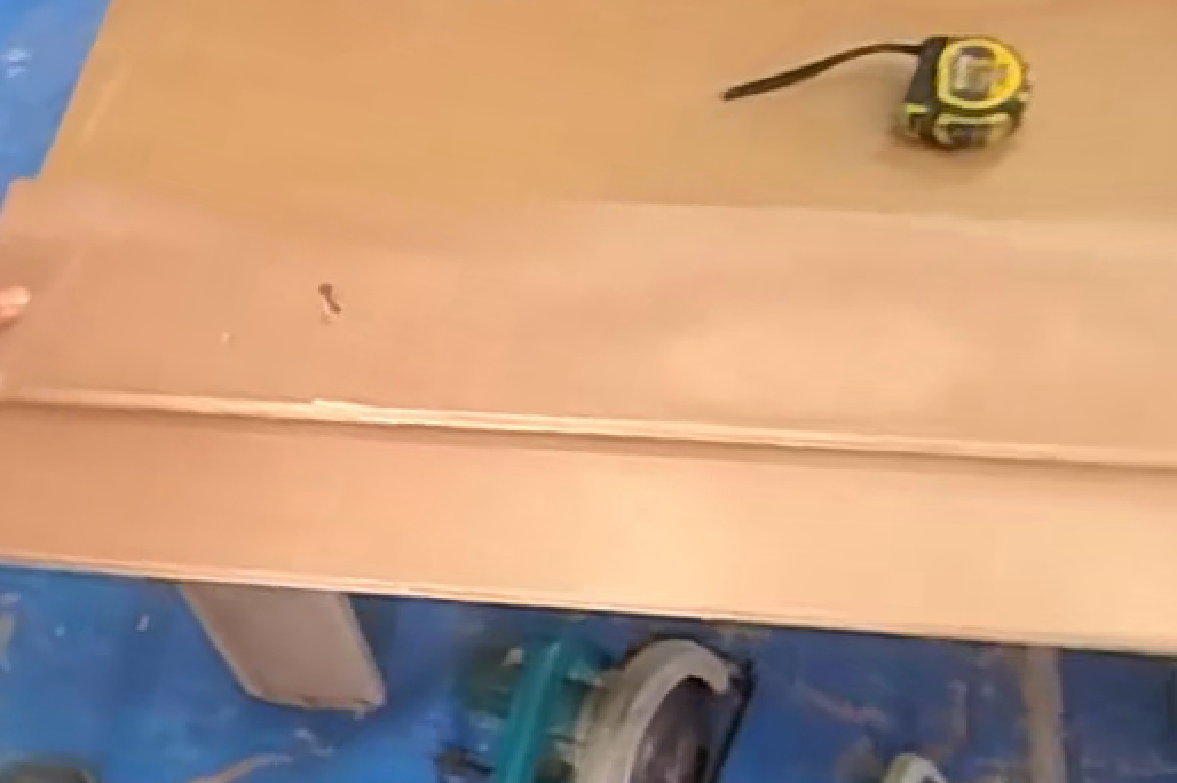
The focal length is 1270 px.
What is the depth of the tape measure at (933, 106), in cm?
80.3
